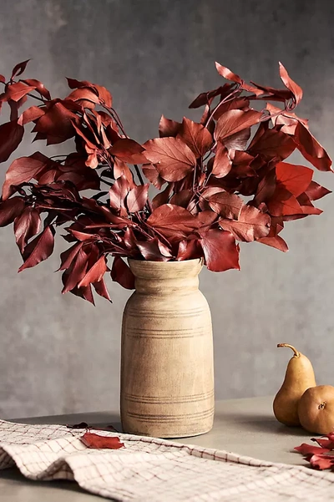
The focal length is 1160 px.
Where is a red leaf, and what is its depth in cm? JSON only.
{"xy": [170, 158], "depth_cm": 155.7}
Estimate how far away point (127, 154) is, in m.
1.527
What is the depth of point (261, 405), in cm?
179.5
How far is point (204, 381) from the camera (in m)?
1.613
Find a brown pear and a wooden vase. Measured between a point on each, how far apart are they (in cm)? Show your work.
Brown pear: pixel (293, 387), depth ≈ 166.2 cm
Wooden vase: pixel (167, 352), depth ≈ 158.5 cm
Difference in the image plane ≈ 19.0 cm
Depth difference = 166.2 − 158.5 = 7.7 cm
Straight-line distance = √(difference in the image plane² + depth difference²) = √(19.0² + 7.7²) = 20.5 cm
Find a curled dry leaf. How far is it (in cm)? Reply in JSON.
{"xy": [101, 441], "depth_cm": 150.0}
